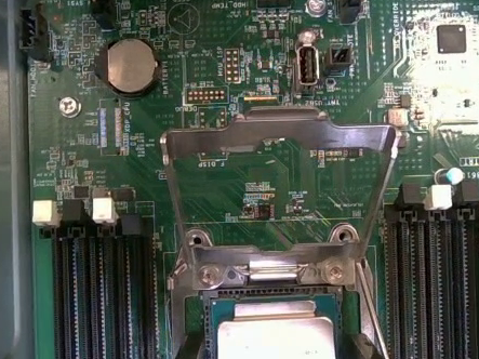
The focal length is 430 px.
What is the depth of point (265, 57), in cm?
16.3
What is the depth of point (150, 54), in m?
0.158
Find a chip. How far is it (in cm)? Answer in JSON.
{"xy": [450, 34], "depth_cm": 16.3}
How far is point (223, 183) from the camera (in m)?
0.162
